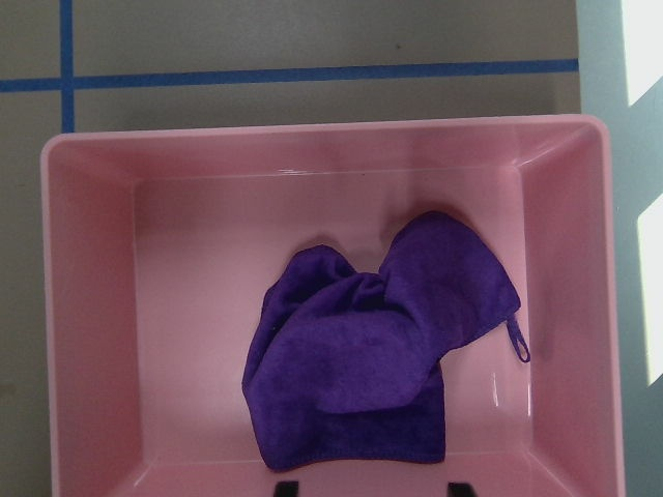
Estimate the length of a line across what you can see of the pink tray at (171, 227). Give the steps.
Physical size ≈ 31.8 cm
Edges: (48, 325), (614, 305)
Size in pixels = √((614 - 48)² + (325 - 305)²) = 566 px
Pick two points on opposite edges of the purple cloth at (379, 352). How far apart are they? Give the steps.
Physical size ≈ 20.7 cm
Edges: (245, 393), (515, 312)
Size in pixels = √((515 - 245)² + (393 - 312)²) = 282 px
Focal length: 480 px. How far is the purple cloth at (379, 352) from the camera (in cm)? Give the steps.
Distance from the camera = focal length · physical size / size in pixels = 480 · 20.7 / 282 = 35.2 cm
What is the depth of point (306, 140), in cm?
28.9
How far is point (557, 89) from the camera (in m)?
0.373
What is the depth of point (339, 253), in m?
0.355
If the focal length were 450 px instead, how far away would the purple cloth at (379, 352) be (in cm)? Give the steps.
Distance from the camera = focal length · physical size / size in pixels = 450 · 20.7 / 282 = 33.0 cm
